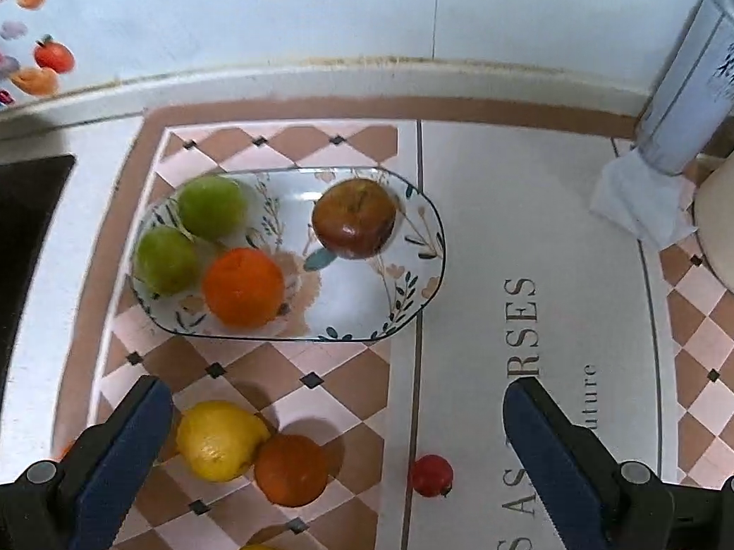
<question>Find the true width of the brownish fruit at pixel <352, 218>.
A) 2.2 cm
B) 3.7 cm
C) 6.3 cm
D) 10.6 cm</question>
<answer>C)</answer>
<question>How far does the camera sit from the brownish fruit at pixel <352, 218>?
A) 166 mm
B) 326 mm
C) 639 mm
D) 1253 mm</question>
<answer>B)</answer>
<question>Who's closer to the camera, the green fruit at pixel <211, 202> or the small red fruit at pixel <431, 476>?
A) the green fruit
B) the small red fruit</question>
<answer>B)</answer>
